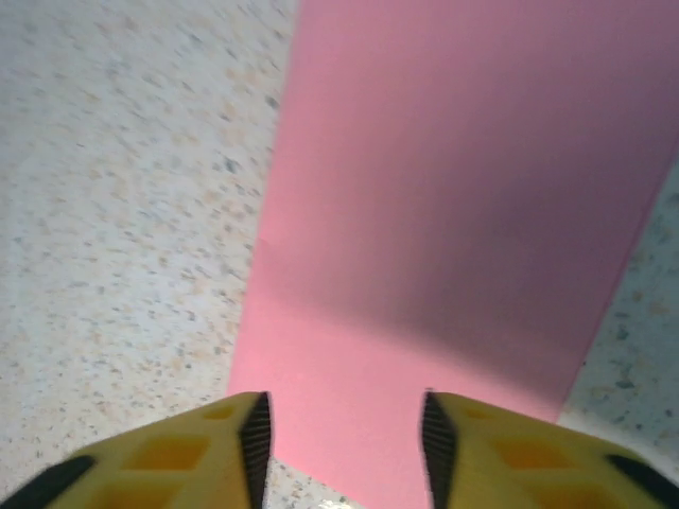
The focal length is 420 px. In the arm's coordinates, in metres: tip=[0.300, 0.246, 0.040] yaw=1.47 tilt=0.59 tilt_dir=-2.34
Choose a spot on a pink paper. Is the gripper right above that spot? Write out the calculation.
Pink paper: pixel (474, 151)
Where the gripper would land: (398, 366)
Gap right in the picture ≈ 0.020 m
Gap up in the picture ≈ 0.060 m
Picture right, in the arm's axes = (cos(yaw), sin(yaw)) = (cos(1.47), sin(1.47)) = (0.101, 0.995)
Picture up, in the arm's axes = (-sin(yaw), cos(yaw)) = (-0.995, 0.101)
Move = gap right × picture right + gap up × picture up = 0.020 × (0.101, 0.995) + 0.060 × (-0.995, 0.101) = (-0.058, 0.026) m
Goal = tip + move = (0.300, 0.246) + (-0.058, 0.026) = (0.242, 0.272) m
Length of the move = √((-0.058)² + 0.026²) = 0.064 m
Lined up (within 0.02 m)? 0.064 ≥ 0.02, so no
